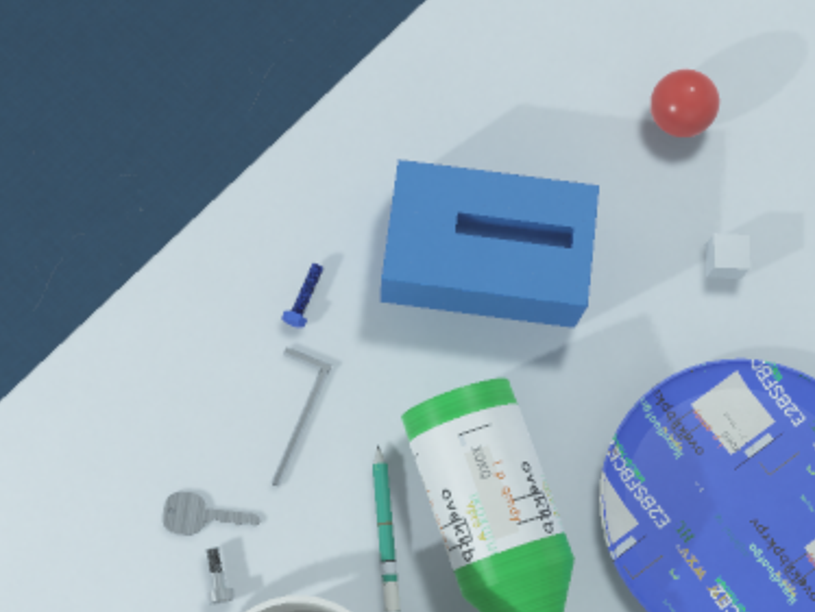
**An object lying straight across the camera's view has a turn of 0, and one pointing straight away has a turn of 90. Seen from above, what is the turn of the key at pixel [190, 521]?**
around 6°

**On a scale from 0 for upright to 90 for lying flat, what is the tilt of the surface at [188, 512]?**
around 90°

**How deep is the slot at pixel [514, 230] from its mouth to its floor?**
around 1.3 centimeters

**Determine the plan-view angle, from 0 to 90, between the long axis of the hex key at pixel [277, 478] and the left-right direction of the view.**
around 68°

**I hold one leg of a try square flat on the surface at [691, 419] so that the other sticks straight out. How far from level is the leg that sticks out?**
around 90°

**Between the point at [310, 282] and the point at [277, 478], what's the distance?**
around 11.3 centimeters

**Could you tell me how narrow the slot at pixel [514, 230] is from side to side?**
around 1.2 centimeters

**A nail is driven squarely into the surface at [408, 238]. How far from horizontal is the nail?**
around 90°

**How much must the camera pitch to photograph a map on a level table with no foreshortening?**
around 15°

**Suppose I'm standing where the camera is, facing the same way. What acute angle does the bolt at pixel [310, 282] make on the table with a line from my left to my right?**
around 68°

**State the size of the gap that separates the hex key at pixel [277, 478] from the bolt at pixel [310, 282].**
around 1.3 centimeters

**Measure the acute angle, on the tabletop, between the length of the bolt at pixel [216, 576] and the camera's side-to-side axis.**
around 78°

